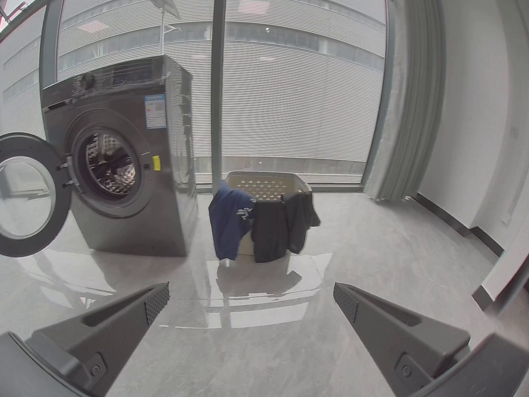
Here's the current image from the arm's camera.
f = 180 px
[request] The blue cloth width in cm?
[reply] 17.4 cm
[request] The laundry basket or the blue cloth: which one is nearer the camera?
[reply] the blue cloth
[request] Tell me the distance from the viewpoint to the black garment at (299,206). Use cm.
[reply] 68.5 cm
